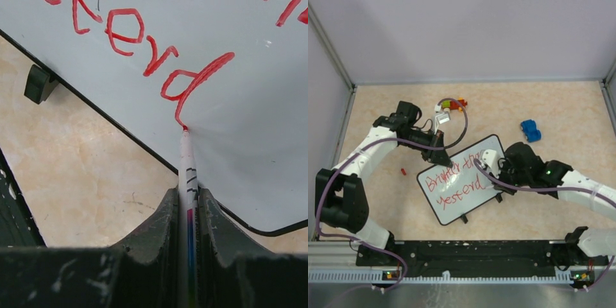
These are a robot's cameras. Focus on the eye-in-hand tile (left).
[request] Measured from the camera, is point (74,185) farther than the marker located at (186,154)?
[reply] yes
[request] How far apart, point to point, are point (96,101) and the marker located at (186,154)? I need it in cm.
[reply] 10.0 centimetres
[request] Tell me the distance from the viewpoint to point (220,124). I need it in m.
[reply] 0.166 metres
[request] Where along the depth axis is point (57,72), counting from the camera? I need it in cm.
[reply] 22.7 centimetres
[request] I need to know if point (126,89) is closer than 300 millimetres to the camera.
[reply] yes
